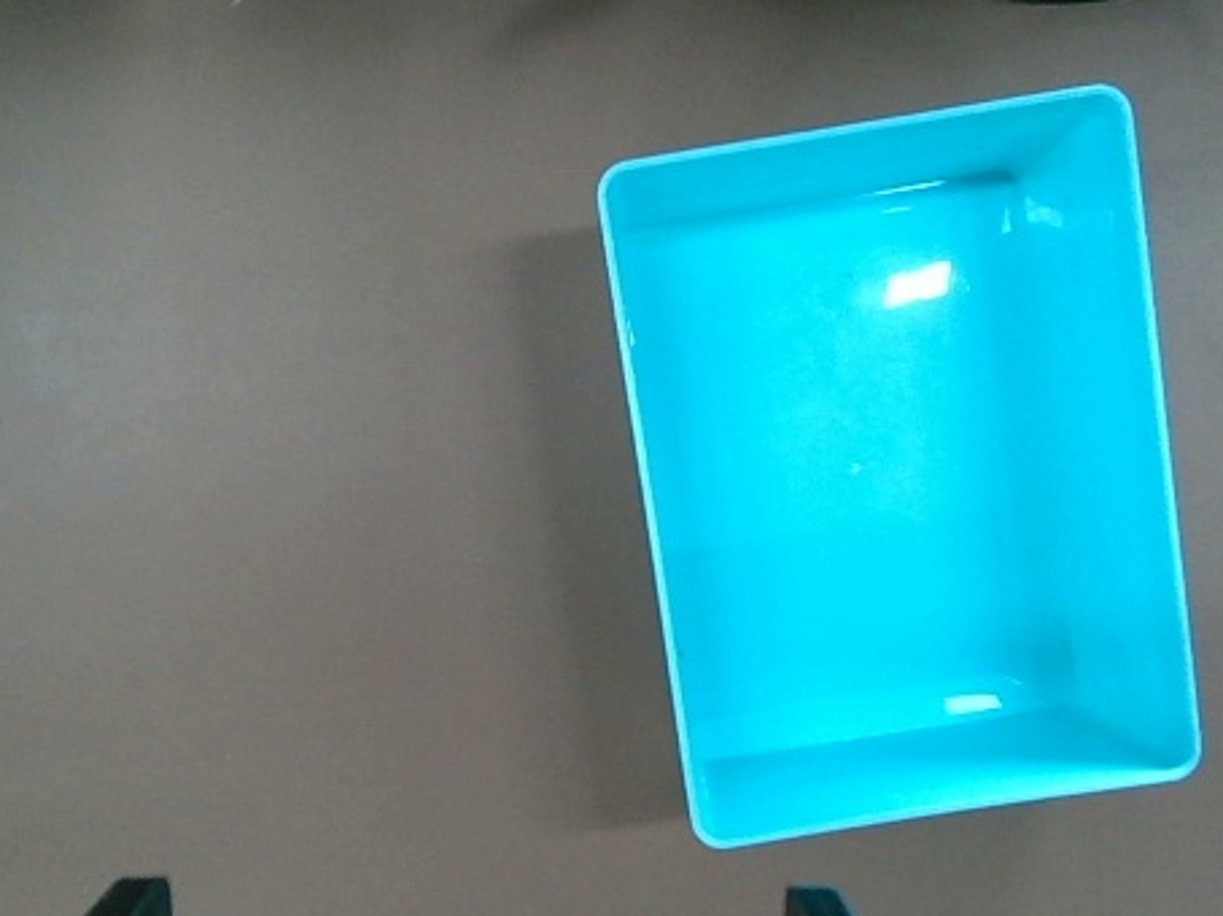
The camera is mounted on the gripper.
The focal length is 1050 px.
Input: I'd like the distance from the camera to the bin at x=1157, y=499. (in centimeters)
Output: approximately 47.5 cm
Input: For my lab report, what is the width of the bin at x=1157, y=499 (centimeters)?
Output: approximately 25.5 cm
